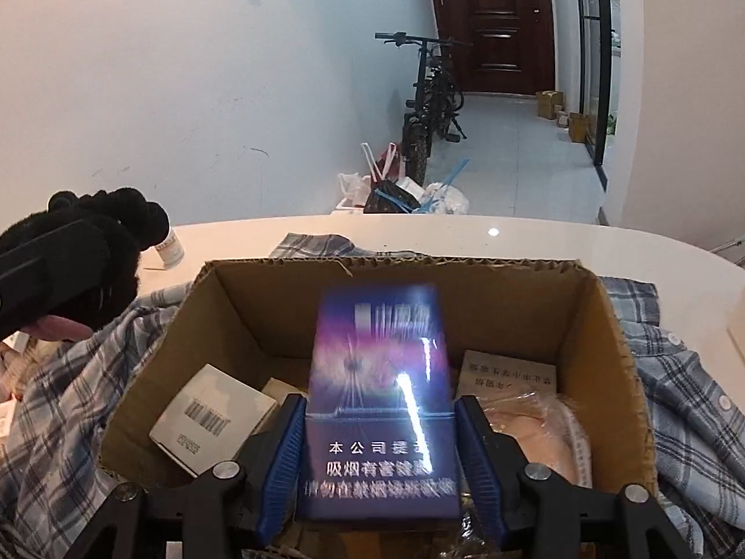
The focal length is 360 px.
width of the purple cigarette carton?
47 millimetres, roughly.
checking depth order, the open cardboard box near (617, 330) or the white barcoded box near (212, 417) nearer the camera?
Going with the open cardboard box.
How far off is the purple cigarette carton from whoever took this picture?
It's roughly 110 millimetres from the lens.
